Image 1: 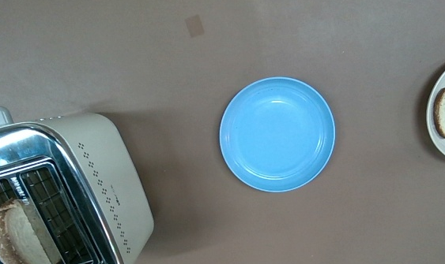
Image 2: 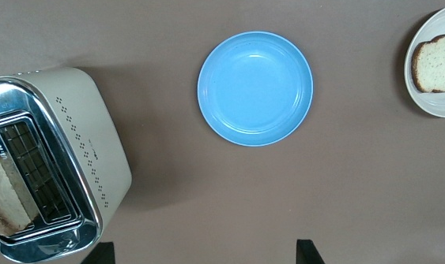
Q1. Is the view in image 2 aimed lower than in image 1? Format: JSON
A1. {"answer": "yes"}

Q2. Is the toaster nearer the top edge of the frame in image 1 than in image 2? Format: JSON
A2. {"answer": "no"}

